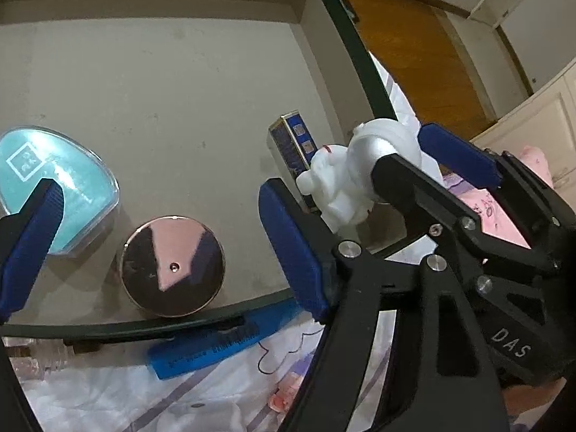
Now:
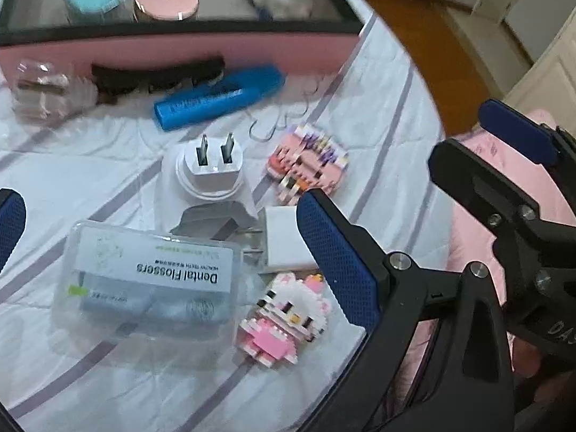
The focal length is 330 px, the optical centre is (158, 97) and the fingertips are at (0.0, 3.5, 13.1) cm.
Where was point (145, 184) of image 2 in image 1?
[138, 430]
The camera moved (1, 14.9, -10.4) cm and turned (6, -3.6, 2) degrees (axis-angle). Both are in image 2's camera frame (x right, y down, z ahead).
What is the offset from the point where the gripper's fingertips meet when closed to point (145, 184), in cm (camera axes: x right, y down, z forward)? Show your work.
Same point in image 1: (138, 430)
Lens distortion: too large to triangulate
Depth by eye ≈ 19.6 cm
Right of the camera = (x - centre x) · depth / focal length = (145 - 158) · 19.6 / 330 = -0.8 cm
Down from the camera = (y - centre y) · depth / focal length = (184 - 97) · 19.6 / 330 = 5.2 cm
Offset = (right, down, depth) - fingertips = (-0.8, 5.2, 19.6) - (0.0, 3.5, 13.1) = (-0.8, 1.7, 6.5) cm
Would closing now pinch that exact spot? no
